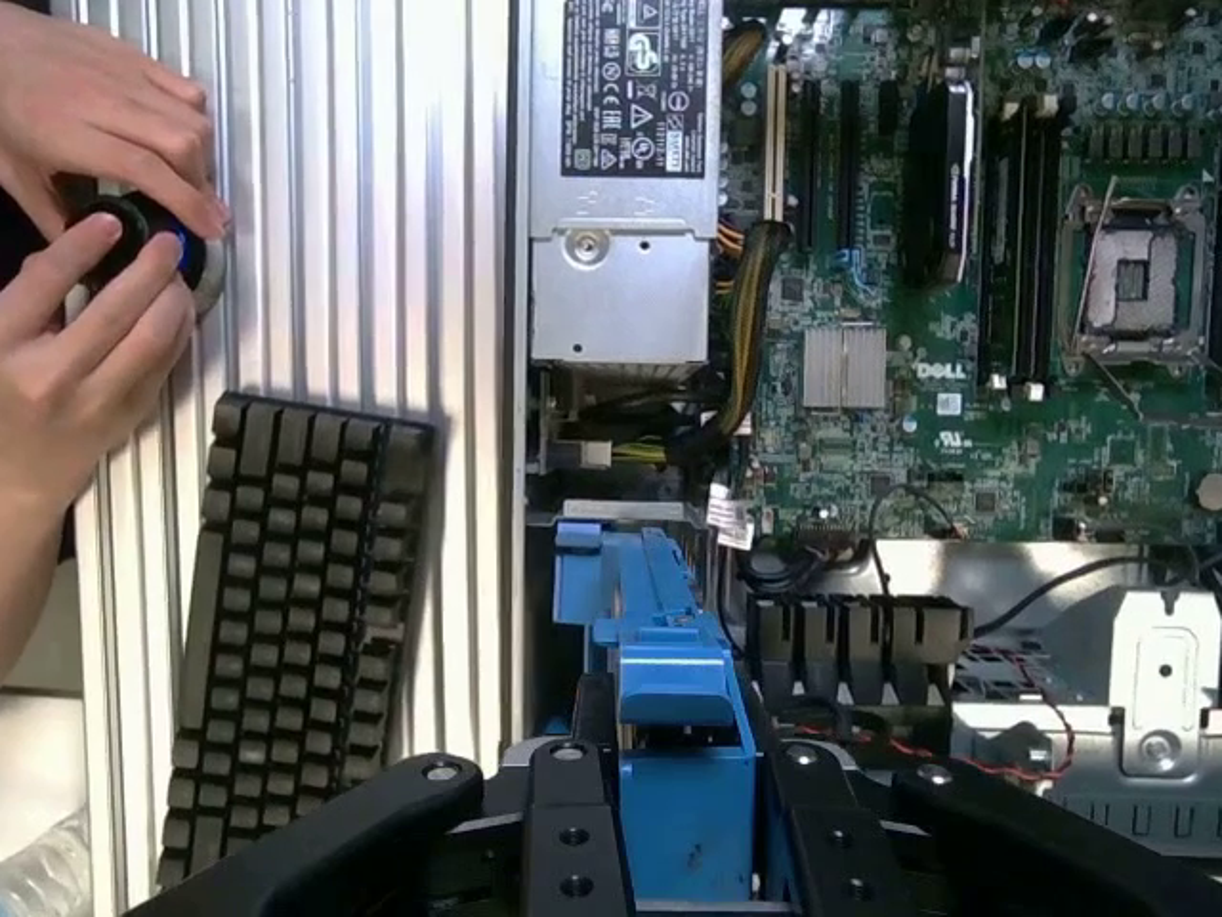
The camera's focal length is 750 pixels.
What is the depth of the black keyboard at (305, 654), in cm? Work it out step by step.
Physical size ≈ 12.0 cm
Endpoints: (188, 639), (398, 667)
Size in pixels = √((398 − 188)² + (667 − 639)²) = 212 px
Depth = focal length × physical size ÷ size in pixels = 750 × 12.0 ÷ 212 = 42.5 cm
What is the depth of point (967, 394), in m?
0.412
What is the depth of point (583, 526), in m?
0.284
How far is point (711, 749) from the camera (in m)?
0.114
